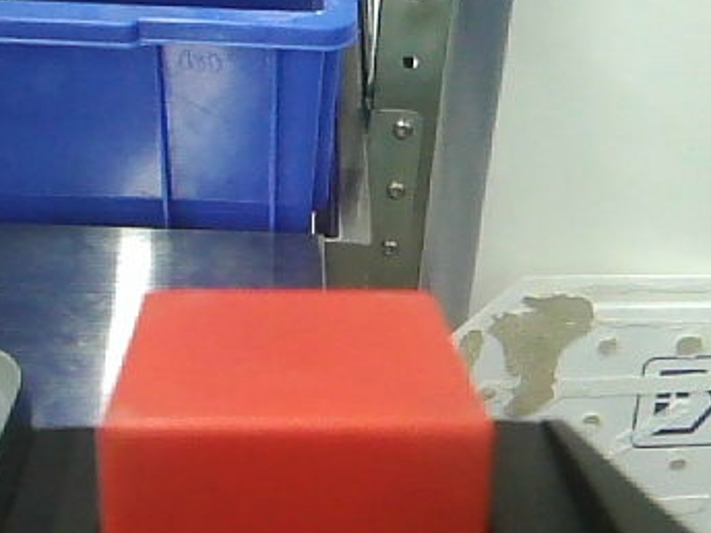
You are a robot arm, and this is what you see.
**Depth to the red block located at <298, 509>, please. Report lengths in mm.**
About 90 millimetres

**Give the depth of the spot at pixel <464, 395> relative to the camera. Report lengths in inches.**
About 3.8 inches

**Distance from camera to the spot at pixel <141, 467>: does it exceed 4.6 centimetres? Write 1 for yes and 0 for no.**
1

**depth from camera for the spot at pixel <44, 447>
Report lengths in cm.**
About 10.9 centimetres

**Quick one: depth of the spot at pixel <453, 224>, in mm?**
About 898 millimetres

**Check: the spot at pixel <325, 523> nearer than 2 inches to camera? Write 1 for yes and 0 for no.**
0

